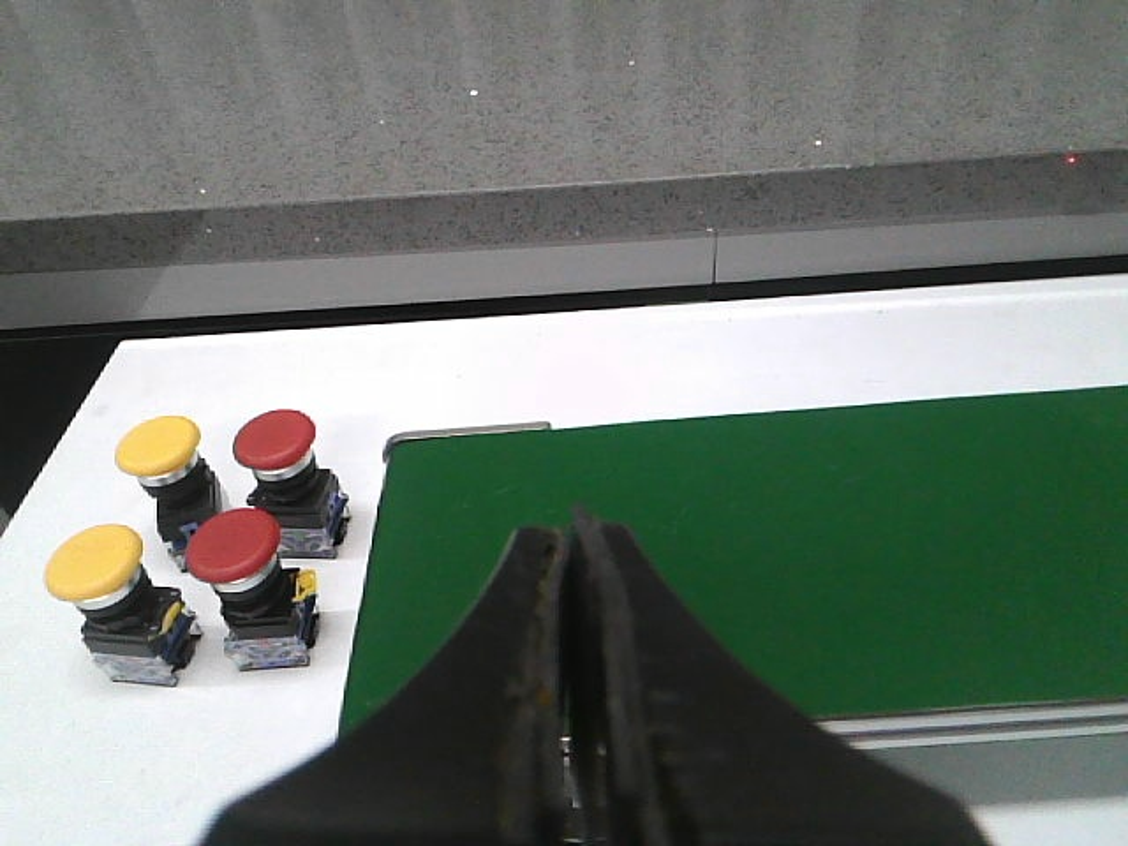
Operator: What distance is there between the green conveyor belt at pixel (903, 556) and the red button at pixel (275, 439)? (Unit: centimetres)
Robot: The actual distance between the green conveyor belt at pixel (903, 556) and the red button at pixel (275, 439) is close to 27.7 centimetres.
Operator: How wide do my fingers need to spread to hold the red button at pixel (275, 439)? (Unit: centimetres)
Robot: Width-wise, the red button at pixel (275, 439) comes in at 3.7 centimetres.
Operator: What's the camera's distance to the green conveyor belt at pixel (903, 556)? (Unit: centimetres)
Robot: In camera coordinates, the green conveyor belt at pixel (903, 556) has a depth of 33.6 centimetres.
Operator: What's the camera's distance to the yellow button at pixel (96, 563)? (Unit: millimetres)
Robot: The z-distance from the camera to the yellow button at pixel (96, 563) is 354 millimetres.
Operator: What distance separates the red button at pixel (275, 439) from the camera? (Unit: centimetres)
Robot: The camera is separated from the red button at pixel (275, 439) by 40.5 centimetres.
